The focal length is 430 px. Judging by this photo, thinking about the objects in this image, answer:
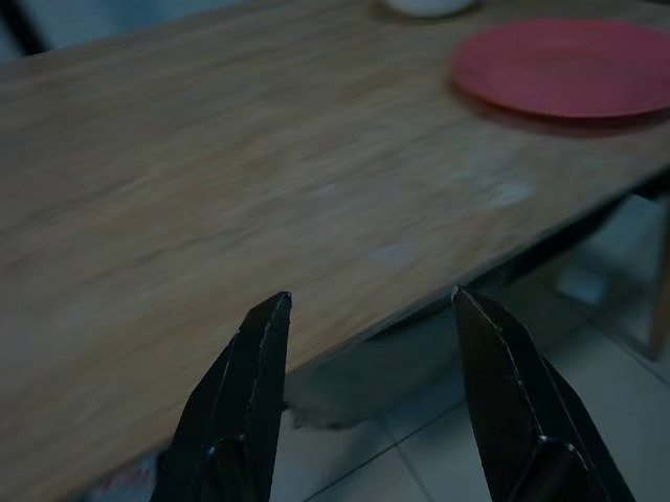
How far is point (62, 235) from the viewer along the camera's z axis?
0.897 ft

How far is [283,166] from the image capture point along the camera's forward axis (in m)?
0.304

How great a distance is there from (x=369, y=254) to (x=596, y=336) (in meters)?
0.890

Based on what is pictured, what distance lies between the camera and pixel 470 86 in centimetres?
35.0

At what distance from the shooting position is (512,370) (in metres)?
0.076

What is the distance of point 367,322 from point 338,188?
105mm

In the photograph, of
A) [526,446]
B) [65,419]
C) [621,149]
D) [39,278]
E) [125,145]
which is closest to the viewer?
[526,446]

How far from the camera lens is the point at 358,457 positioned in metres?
0.797

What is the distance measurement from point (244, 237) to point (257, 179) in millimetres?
59

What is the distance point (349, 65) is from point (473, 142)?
17.3cm

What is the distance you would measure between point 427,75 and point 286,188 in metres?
0.196

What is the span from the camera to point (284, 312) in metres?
0.101

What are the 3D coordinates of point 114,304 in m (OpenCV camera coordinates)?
(-0.117, 0.031, 0.228)

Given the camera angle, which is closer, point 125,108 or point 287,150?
point 287,150

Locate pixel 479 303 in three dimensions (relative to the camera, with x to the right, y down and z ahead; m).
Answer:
(0.032, 0.013, 0.095)

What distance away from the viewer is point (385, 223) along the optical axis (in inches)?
9.91

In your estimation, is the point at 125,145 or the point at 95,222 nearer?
the point at 95,222

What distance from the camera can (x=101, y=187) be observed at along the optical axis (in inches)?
12.21

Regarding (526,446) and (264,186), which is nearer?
(526,446)

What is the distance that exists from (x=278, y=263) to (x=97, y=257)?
0.366ft

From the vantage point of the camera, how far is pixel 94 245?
264 millimetres

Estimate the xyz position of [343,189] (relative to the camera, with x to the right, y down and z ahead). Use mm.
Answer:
(5, -37, 277)

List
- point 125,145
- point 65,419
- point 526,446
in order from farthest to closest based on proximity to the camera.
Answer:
point 125,145 → point 65,419 → point 526,446
